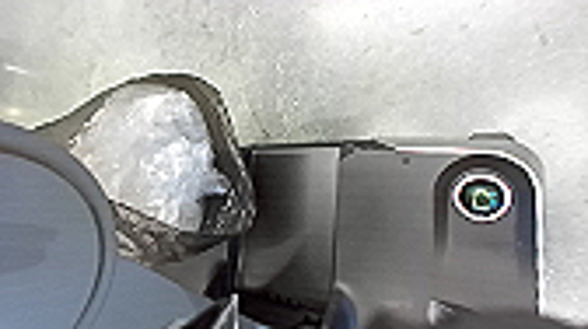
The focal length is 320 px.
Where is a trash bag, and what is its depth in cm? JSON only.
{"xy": [148, 134], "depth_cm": 41.1}
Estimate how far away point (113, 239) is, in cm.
21.3
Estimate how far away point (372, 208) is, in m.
0.42
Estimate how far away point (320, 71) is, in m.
0.75
